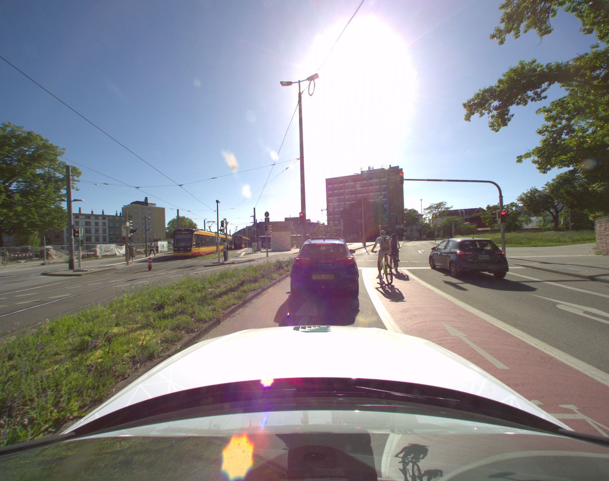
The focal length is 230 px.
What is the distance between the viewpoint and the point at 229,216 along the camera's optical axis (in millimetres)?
20300

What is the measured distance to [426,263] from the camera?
13.1 metres

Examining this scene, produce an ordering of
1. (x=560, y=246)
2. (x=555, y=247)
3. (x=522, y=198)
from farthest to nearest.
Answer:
(x=522, y=198), (x=560, y=246), (x=555, y=247)

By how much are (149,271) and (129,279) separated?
3.00m

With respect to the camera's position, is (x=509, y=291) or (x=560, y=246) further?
(x=560, y=246)

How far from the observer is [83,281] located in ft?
34.4

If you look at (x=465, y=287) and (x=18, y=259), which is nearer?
(x=465, y=287)

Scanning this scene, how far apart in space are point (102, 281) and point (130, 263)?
11.8m

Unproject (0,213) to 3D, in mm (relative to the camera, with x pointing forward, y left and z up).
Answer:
(29432, 39883, 3264)

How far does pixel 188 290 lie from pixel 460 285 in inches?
312

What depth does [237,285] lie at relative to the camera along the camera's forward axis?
709 centimetres

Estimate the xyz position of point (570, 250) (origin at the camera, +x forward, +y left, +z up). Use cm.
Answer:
(1657, -1903, -84)

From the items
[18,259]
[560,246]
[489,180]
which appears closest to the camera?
[489,180]

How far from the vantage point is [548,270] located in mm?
9828

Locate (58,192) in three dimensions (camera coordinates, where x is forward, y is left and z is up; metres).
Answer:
(38.62, 42.49, 7.89)

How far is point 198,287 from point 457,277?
8.95 m

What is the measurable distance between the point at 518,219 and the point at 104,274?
329 feet

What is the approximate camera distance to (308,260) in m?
5.70

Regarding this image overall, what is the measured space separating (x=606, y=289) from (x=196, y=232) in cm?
2948

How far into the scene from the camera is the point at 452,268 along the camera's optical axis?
28.8 ft

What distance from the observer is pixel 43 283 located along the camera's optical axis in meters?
10.5

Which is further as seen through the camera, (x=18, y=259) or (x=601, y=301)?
(x=18, y=259)

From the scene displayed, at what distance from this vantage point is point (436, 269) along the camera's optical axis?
1077 centimetres
